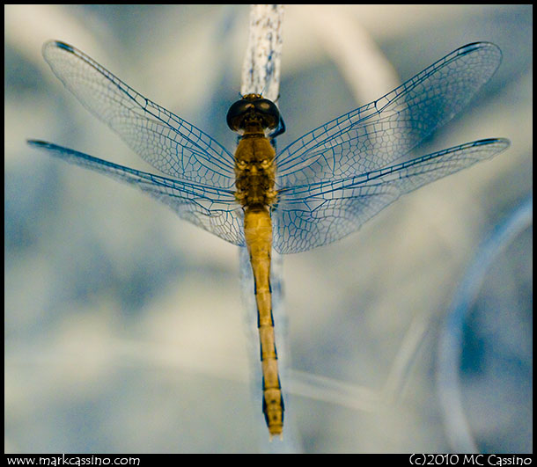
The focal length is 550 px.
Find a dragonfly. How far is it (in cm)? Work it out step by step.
Position in the image: (285, 178)
Edge pixels: (28, 142), (507, 146)
Span in the image = sqrt((507 - 28)**2 + (146 - 142)**2) = 479 px
True span ~ 4.9 cm
Depth = focal length * true span / span in the image = 550 * 4.9 / 479 = 5.6 cm
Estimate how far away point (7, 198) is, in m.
0.077
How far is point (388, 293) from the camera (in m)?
0.079
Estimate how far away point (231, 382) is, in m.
0.078
